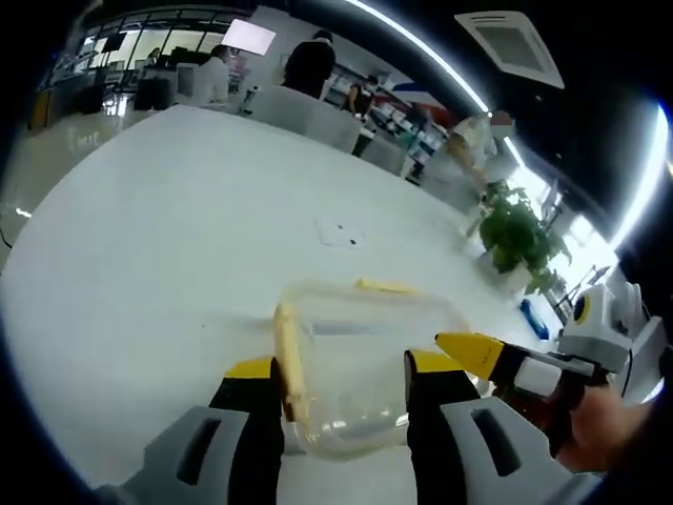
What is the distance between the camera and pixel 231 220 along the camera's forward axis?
247mm

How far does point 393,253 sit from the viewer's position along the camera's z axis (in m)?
0.385

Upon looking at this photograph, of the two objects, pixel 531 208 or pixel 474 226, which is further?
pixel 474 226

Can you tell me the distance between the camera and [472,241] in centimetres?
80.9

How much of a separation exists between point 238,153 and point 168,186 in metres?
0.208

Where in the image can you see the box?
[363, 363]

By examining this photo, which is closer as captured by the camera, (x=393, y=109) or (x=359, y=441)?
(x=359, y=441)

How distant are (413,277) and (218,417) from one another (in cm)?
34.4

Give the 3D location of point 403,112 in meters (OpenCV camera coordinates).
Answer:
(1.232, -2.894, 3.828)

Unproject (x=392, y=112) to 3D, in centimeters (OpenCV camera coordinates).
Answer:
(100.0, -285.3, 381.3)

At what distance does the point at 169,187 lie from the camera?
226mm

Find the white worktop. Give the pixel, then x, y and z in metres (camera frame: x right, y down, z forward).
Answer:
(179, 242), at (-0.168, -0.010, 0.182)

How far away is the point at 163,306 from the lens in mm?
132

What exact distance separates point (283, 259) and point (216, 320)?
0.109m

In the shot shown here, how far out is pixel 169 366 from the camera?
10.5 cm

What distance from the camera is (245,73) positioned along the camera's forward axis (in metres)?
2.576

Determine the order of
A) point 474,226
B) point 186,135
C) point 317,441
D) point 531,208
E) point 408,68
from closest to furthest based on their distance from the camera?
point 317,441 → point 186,135 → point 531,208 → point 474,226 → point 408,68

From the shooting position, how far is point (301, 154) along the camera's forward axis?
0.565 m

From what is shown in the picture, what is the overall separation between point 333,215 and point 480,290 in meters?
0.403
